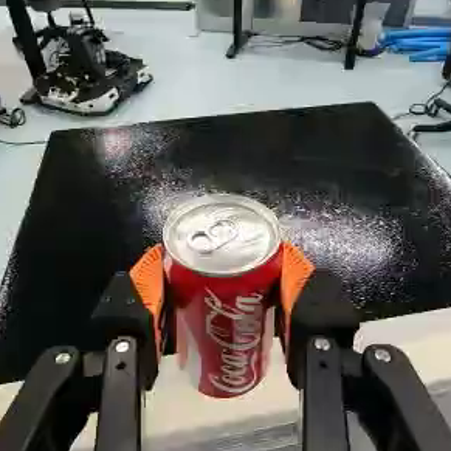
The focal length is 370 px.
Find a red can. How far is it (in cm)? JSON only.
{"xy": [220, 236], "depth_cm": 17.3}
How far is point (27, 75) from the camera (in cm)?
261.1
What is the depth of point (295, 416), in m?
0.24
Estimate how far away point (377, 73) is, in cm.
258.9
